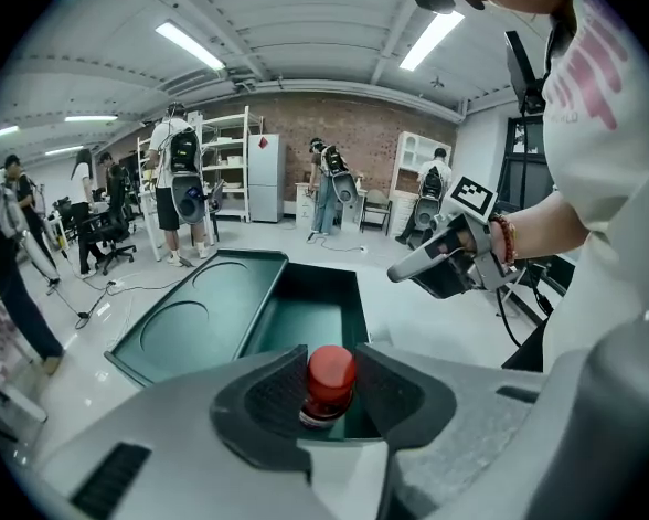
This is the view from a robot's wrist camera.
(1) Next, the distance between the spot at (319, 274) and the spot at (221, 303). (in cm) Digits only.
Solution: 16.3
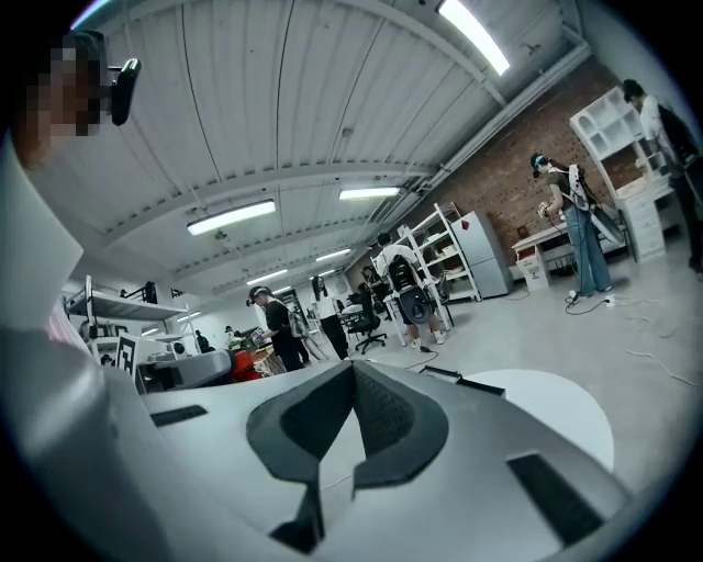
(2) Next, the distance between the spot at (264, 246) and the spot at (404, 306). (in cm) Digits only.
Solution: 326.5
